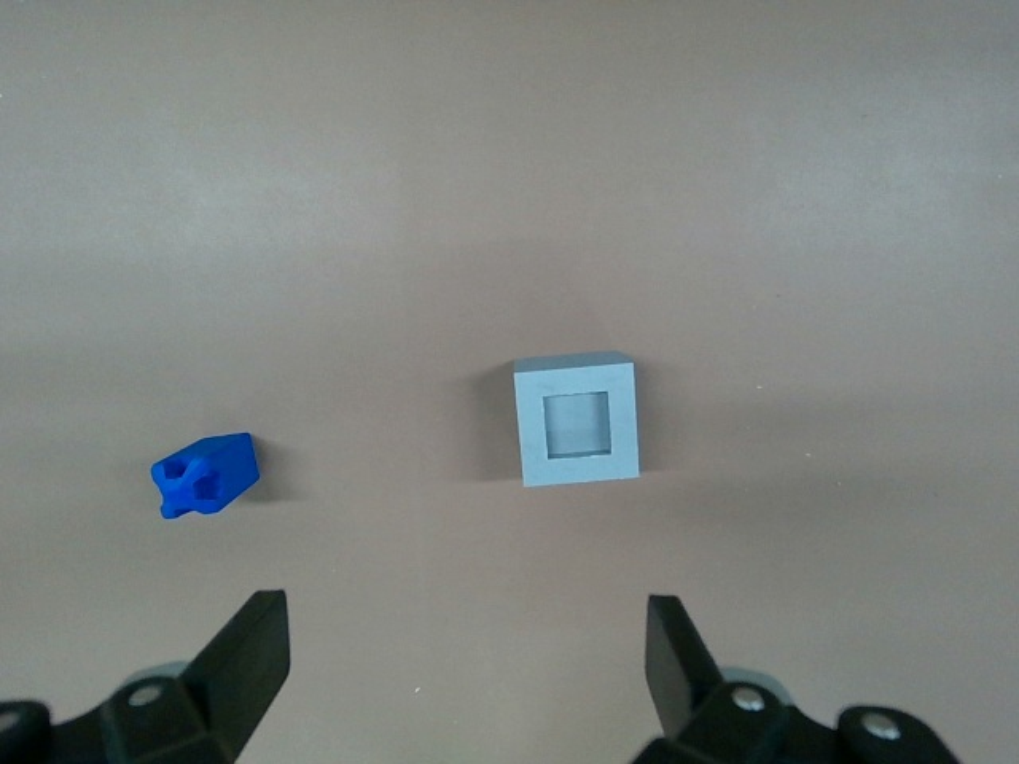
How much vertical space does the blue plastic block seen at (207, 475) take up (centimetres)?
Its top is 9.1 cm up.
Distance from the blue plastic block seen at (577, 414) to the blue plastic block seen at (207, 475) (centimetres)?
Around 29.3 cm.
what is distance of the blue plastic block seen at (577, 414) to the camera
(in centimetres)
Estimated at 47.6 cm.
